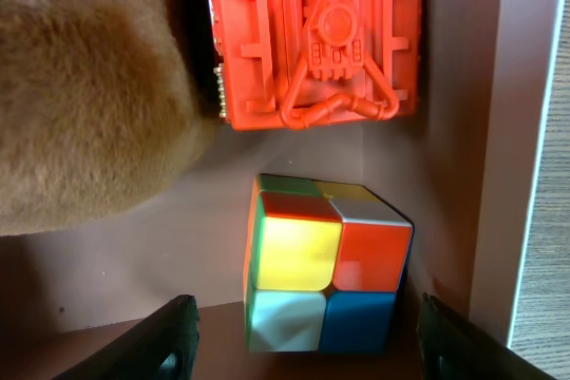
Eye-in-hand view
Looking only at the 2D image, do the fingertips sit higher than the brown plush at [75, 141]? No.
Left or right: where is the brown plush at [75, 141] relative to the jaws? Left.
